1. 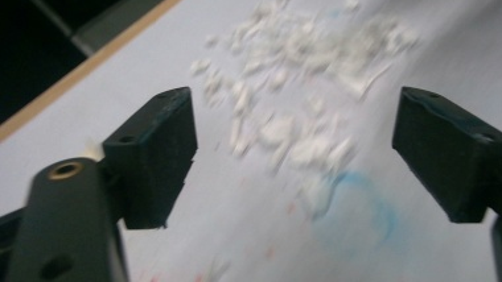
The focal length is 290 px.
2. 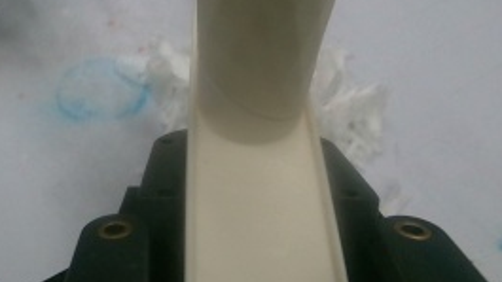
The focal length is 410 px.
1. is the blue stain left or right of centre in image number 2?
left
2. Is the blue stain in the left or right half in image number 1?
right
